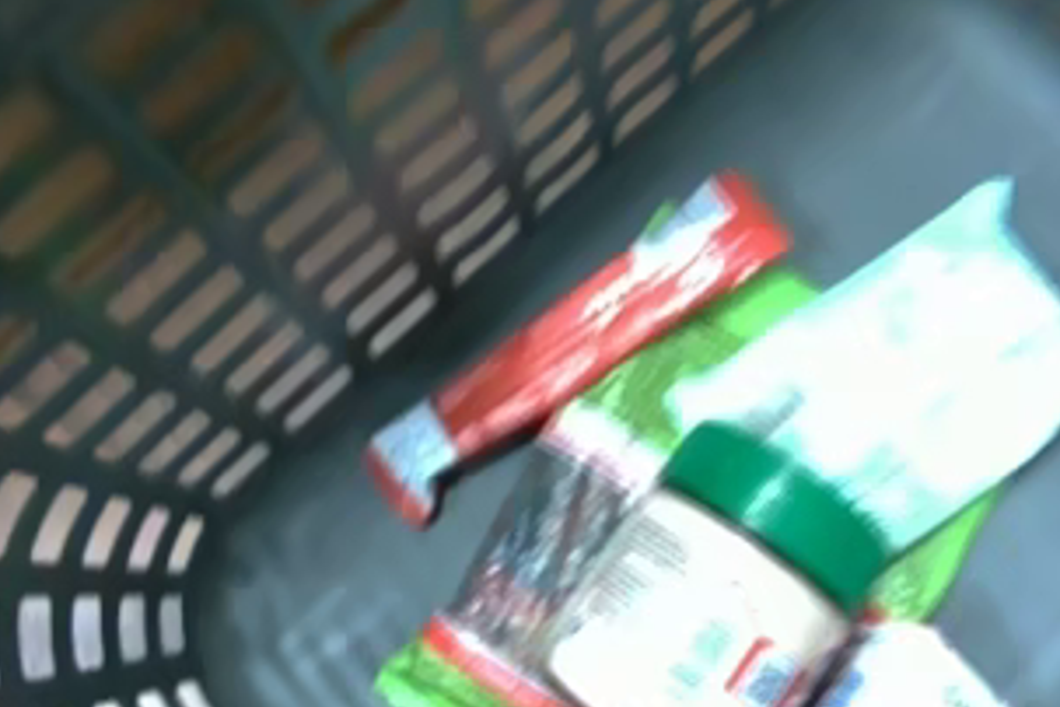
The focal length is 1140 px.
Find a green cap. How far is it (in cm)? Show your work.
Position in the image: (729, 474)
Endpoints: (685, 442), (877, 575)
Span in pixels = √((877 − 685)² + (575 − 442)²) = 234 px
Real span ≈ 6.1 cm
Distance from the camera = focal length × real span ÷ span in pixels = 1140 × 6.1 ÷ 234 = 29.7 cm
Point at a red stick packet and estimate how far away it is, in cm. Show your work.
Position in the image: (722, 236)
Endpoints: (386, 489), (760, 207)
Span in pixels = √((760 − 386)² + (489 − 207)²) = 468 px
Real span ≈ 15.2 cm
Distance from the camera = focal length × real span ÷ span in pixels = 1140 × 15.2 ÷ 468 = 37.0 cm
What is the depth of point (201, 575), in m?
0.363
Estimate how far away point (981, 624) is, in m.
0.356
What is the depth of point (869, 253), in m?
0.388
